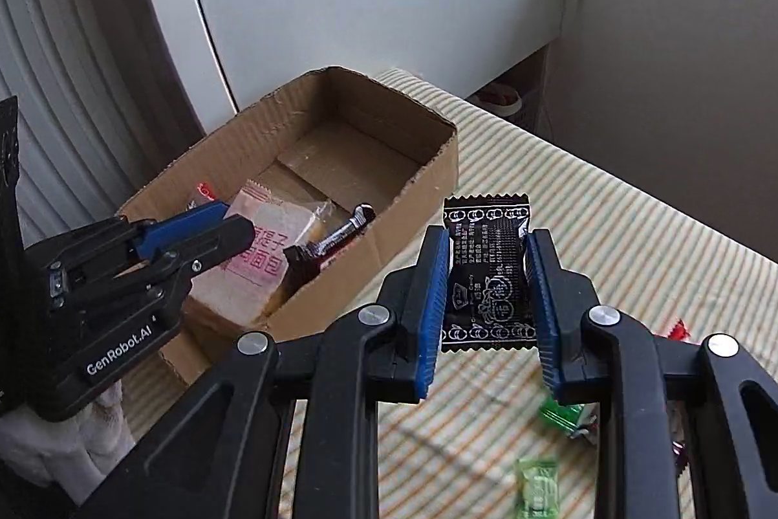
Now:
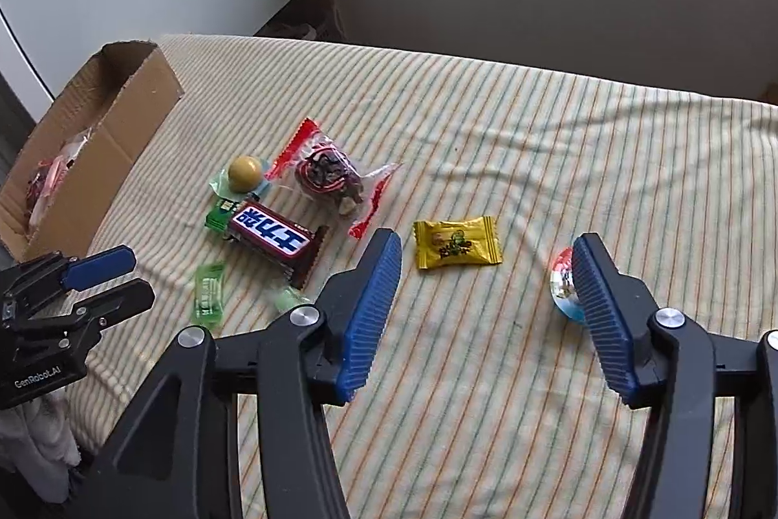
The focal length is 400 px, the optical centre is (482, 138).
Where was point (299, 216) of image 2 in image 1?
hidden
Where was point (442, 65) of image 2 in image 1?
[767, 270]
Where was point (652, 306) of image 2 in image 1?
on the gripper
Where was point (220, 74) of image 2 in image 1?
[514, 182]
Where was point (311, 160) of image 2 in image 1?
hidden
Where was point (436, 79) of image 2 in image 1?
[765, 286]
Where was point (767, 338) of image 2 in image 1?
on the gripper
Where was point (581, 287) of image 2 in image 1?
on the gripper
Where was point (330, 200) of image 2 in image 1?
hidden
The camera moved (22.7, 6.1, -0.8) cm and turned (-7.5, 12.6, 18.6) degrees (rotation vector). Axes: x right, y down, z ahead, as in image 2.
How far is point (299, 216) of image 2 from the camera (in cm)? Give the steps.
Same point in image 1: hidden, so can't triangulate
Depth by eye: about 23.8 cm
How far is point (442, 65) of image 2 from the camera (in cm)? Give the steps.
Same point in image 1: (767, 270)
Lens distortion: too large to triangulate
Depth by eye: about 32.3 cm
